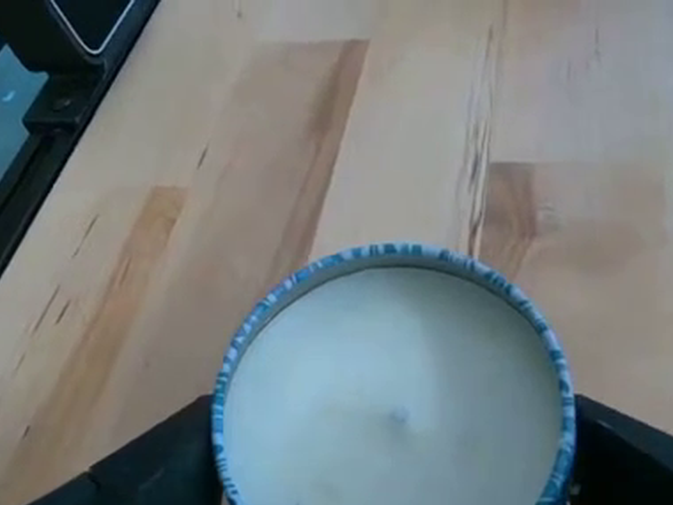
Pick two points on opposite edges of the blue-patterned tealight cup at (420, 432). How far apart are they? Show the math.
Real size ≈ 5.7 cm
Edges: (213, 432), (574, 432)
Apparent size = 574 − 213 = 361 px
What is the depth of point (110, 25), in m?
0.205
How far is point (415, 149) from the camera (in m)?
0.170
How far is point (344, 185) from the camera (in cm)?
16.8
